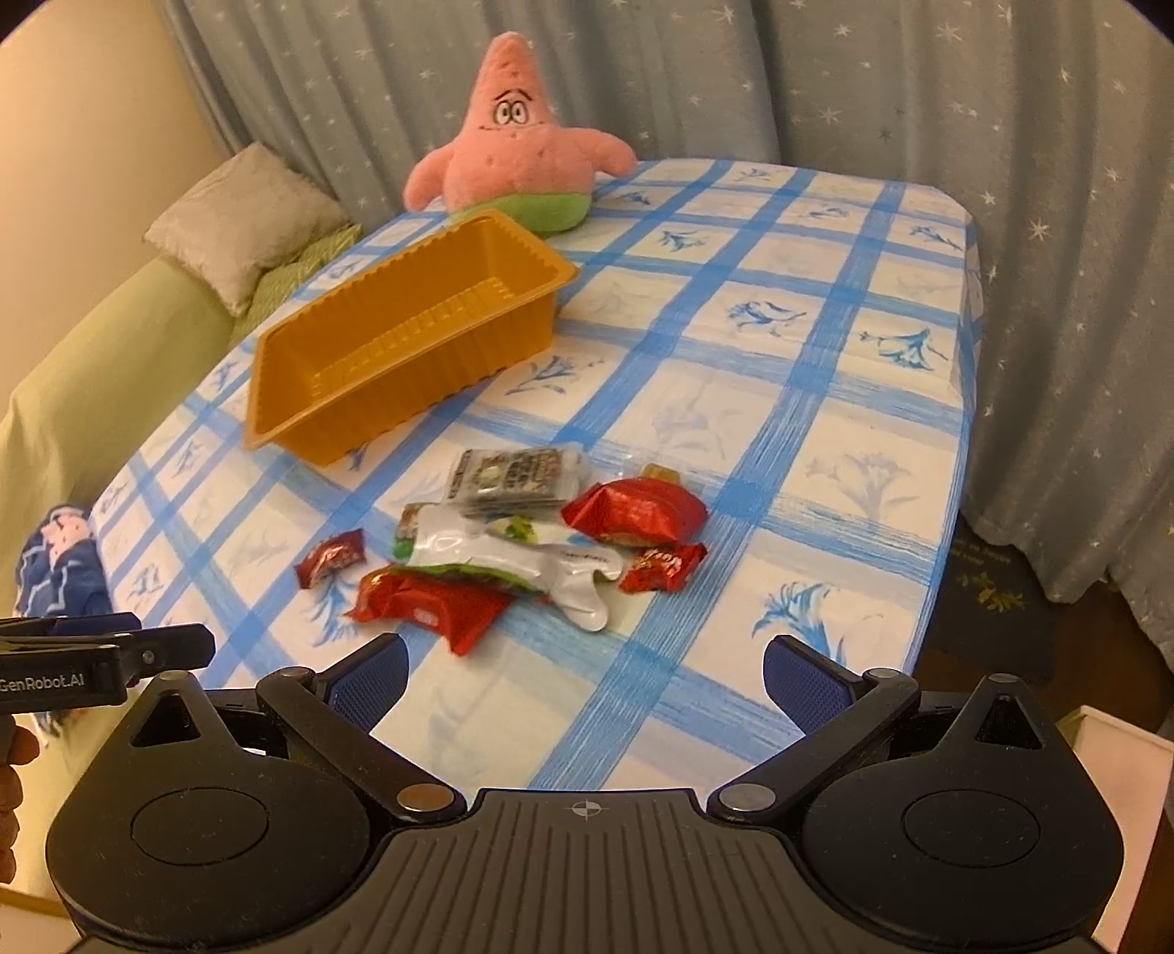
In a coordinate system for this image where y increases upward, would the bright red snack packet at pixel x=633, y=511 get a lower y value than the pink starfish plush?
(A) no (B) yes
B
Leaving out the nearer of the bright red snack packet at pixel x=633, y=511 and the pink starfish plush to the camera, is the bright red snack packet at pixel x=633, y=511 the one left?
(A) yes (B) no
B
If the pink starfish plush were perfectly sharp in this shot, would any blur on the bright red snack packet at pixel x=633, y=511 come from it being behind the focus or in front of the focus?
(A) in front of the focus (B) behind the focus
A
